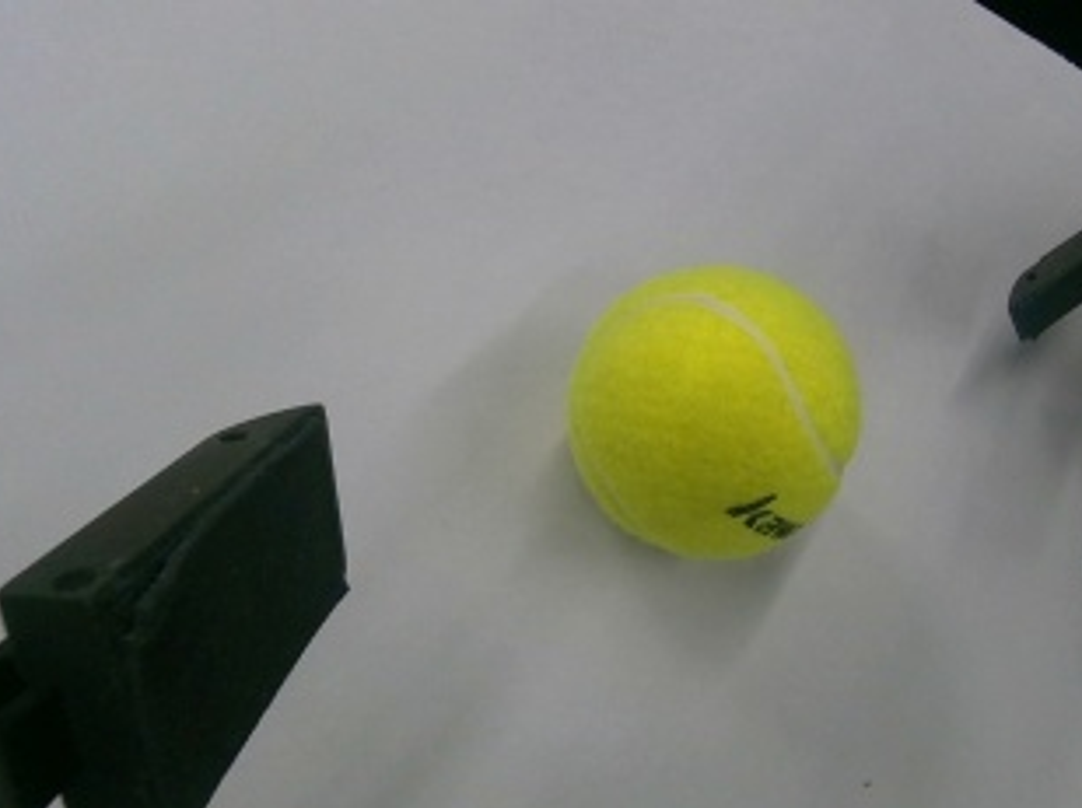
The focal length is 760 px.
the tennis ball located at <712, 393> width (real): 6 cm
